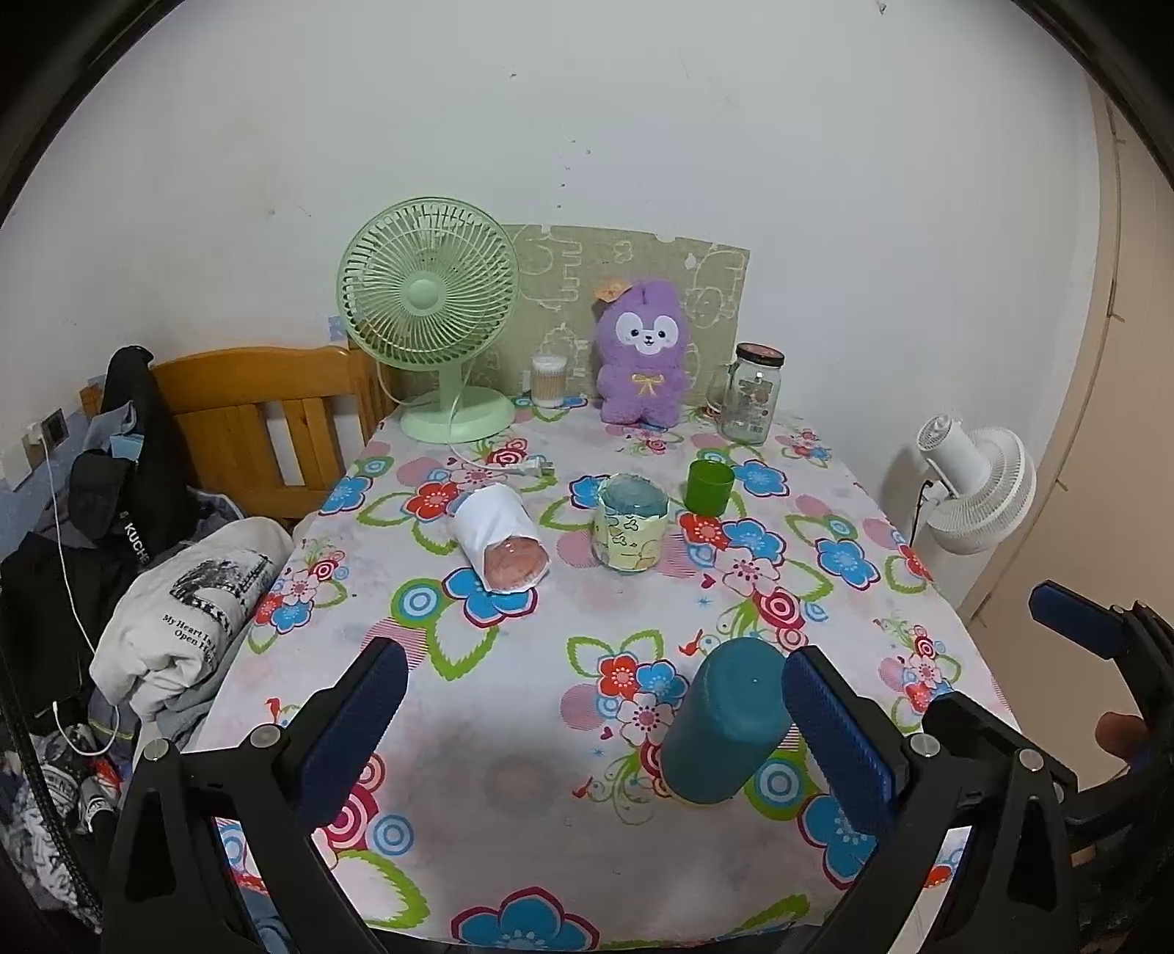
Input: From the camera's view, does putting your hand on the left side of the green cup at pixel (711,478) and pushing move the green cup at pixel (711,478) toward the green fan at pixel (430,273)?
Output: no
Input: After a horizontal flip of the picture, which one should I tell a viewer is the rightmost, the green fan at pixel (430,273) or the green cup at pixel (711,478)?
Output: the green fan
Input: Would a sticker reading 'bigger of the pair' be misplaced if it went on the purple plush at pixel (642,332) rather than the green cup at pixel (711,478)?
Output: no
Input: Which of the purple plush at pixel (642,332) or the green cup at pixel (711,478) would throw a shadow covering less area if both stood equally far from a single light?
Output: the green cup
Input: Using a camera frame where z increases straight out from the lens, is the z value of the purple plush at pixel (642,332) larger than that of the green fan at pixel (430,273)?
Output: yes
